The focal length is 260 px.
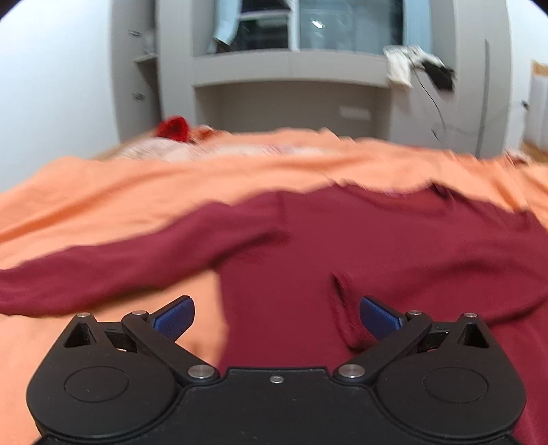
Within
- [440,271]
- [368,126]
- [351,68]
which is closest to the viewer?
[440,271]

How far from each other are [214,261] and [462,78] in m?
2.013

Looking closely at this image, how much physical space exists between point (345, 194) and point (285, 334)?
269 millimetres

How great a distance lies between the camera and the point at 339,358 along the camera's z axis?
163 millimetres

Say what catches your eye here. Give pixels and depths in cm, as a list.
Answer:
- orange bed (102, 205): 36.6 cm

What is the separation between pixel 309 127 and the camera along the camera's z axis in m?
2.146

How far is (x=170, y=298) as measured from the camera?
0.669 feet

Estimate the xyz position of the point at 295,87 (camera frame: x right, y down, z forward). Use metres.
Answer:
(0.139, -1.279, 1.962)

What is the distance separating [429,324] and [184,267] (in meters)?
0.216

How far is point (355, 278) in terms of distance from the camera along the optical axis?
0.759 feet

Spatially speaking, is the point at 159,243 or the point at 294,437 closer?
the point at 294,437

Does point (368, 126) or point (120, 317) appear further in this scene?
point (368, 126)

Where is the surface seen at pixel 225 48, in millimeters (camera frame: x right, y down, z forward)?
(-412, -1419, 1540)

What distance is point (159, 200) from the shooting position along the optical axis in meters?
0.381

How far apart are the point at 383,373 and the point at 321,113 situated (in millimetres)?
2316

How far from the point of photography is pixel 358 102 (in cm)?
195.6

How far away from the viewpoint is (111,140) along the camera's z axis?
1528mm

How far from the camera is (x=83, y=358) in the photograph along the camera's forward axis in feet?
0.178
